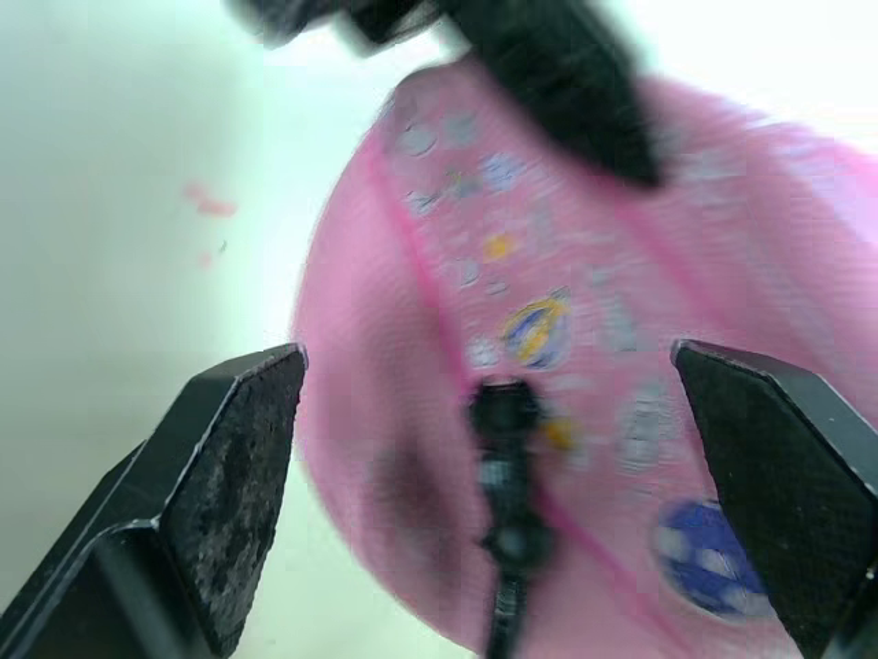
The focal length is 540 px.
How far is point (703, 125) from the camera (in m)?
0.110
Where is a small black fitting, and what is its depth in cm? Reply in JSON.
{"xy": [506, 460], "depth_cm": 11.1}
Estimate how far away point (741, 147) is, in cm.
10.6
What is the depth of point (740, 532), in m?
0.079
